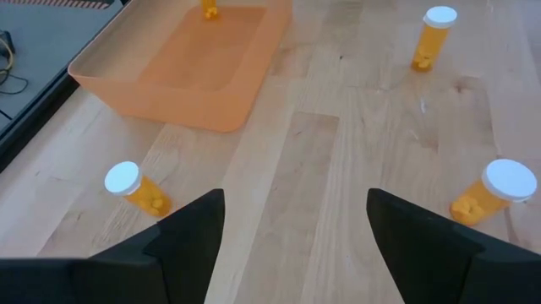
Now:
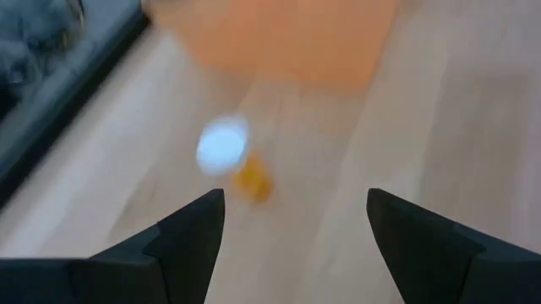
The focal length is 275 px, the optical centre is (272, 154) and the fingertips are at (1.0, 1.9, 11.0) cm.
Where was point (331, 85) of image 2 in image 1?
[218, 128]
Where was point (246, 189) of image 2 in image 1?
[149, 211]
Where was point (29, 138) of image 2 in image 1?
out of view
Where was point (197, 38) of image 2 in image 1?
[114, 97]
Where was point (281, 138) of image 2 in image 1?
[179, 170]
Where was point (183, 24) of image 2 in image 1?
[102, 89]
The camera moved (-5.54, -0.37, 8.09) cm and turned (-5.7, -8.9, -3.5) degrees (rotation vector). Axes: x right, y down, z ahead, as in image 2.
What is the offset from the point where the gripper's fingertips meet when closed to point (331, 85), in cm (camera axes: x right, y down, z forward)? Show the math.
In image 1: (218, 128)
Lens distortion: small
With the camera's turn undone = (218, 128) rotated by (5.7, 8.9, 3.5) degrees = (263, 99)
Parallax in x = 263 − 331 = -68 px
Pixels from centre = 263 − 272 = -9 px
Depth = (focal length × move right − pixels from centre × move ahead) ÷ parallax = (275 × (-5.54) − (-9) × 8.09) ÷ (-68) = (-1523.5 − (-72.81)) ÷ (-68) = -1450.69 ÷ (-68) = 21.3 cm
Right of the camera = (x − centre x) × depth ÷ focal length = (331 − 272) × 21.3 ÷ 275 = 4.6 cm
Down from the camera = (y − centre y) × depth ÷ focal length = (85 − 154) × 21.3 ÷ 275 = -5.3 cm
Offset = (right, down, depth) − fingertips = (4.6, -5.3, 21.3) − (1.0, 1.9, 11.0) = (3.6, -7.2, 10.3) cm
Between the fingers? no
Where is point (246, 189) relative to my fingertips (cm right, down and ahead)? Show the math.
In image 1: (149, 211)
Lens distortion: small
With the camera's turn undone = (149, 211) rotated by (5.7, 8.9, 3.5) degrees = (196, 175)
Parallax in x = 196 − 246 = -50 px
Pixels from centre = 196 − 272 = -76 px
Depth = (focal length × move right − pixels from centre × move ahead) ÷ parallax = (275 × (-5.54) − (-76) × 8.09) ÷ (-50) = (-1523.5 − (-614.84)) ÷ (-50) = -908.66 ÷ (-50) = 18.2 cm
Right of the camera = (x − centre x) × depth ÷ focal length = (246 − 272) × 18.2 ÷ 275 = -1.7 cm
Down from the camera = (y − centre y) × depth ÷ focal length = (189 − 154) × 18.2 ÷ 275 = 2.3 cm
Offset = (right, down, depth) − fingertips = (-1.7, 2.3, 18.2) − (1.0, 1.9, 11.0) = (-2.7, 0.4, 7.2) cm
Between the fingers? no
